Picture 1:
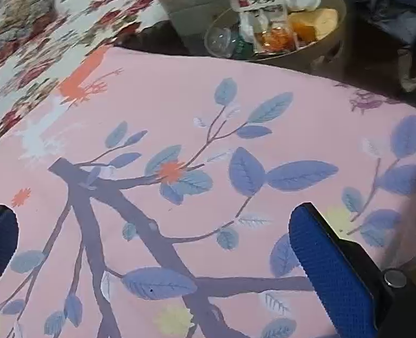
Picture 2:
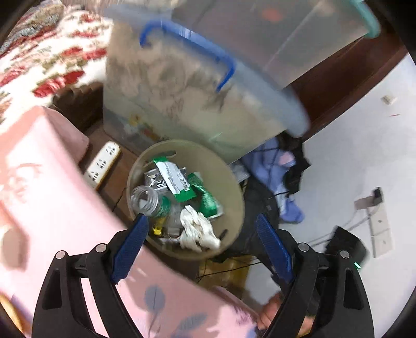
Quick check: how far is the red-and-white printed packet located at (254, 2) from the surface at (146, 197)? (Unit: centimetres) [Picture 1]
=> 29.9cm
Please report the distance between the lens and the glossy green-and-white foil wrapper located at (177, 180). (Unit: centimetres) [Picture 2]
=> 28.3cm
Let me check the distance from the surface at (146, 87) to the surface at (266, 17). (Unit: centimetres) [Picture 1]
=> 18.4cm
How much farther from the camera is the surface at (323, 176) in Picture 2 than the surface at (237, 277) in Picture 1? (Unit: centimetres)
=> 46.3cm
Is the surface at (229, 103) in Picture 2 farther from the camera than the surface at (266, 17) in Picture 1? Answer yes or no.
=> no
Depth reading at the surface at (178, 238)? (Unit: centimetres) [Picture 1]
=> 25.2cm
